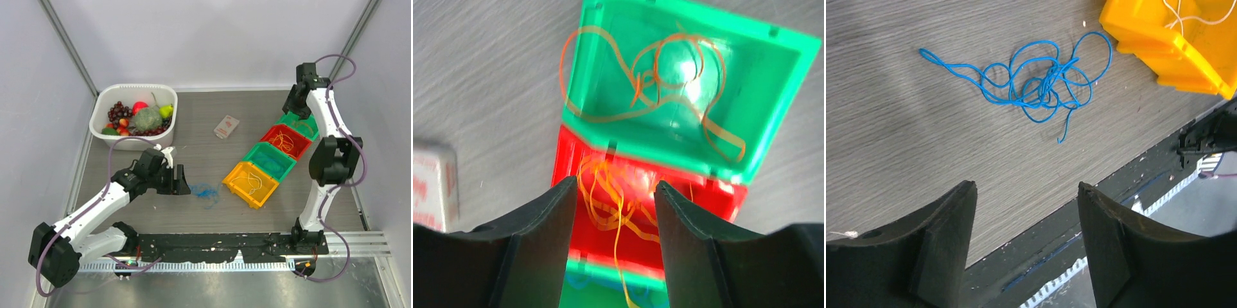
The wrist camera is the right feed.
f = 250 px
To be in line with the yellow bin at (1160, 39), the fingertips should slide 0.11 metres right.
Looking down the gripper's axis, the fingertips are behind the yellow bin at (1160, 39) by 0.13 metres.
